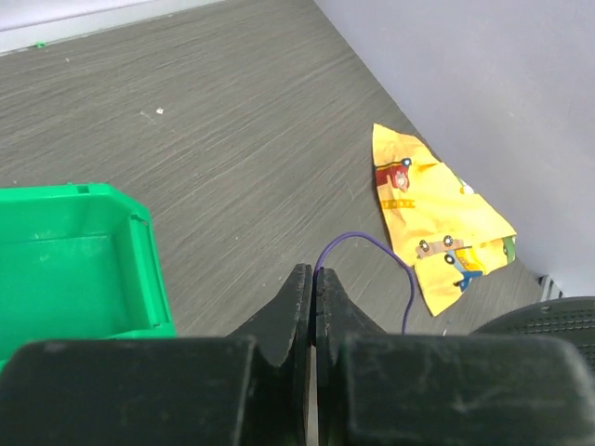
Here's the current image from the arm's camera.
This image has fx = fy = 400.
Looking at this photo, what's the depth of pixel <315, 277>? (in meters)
Estimated at 0.129 m.
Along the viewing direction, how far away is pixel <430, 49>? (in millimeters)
The depth is 651 mm.
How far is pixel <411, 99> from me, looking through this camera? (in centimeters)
About 70.6 cm from the camera.
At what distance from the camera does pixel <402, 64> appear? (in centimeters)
About 69.1 cm.
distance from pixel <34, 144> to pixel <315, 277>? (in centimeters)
roughly 34.7 cm
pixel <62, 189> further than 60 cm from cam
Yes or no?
No
